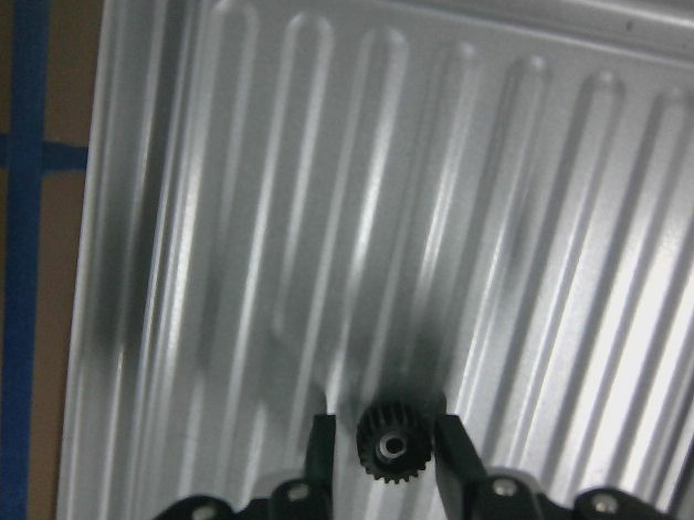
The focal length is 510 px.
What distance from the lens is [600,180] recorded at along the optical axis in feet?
0.474

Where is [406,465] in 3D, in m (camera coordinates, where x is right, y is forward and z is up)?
(0.017, 0.148, -0.059)

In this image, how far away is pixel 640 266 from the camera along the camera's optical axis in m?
0.149

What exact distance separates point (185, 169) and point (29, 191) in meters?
0.047

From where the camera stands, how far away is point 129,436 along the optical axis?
16.1 cm

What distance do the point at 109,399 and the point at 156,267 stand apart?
44mm

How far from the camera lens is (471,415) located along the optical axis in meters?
0.158

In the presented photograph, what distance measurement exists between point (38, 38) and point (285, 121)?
72 mm

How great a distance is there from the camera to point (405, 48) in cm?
13.9

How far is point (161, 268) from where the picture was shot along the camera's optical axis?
0.151m

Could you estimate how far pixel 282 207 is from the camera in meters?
0.148

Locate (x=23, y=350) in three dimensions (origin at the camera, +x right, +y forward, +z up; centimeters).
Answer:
(-10.0, 15.8, -2.8)

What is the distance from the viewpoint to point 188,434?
161 mm

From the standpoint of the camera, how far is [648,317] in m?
0.151

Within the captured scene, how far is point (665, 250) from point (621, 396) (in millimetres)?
46

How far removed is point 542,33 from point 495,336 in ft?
0.280

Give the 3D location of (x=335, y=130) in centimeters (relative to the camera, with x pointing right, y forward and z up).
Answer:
(-0.3, 14.4, 3.6)

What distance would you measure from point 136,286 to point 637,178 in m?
0.147
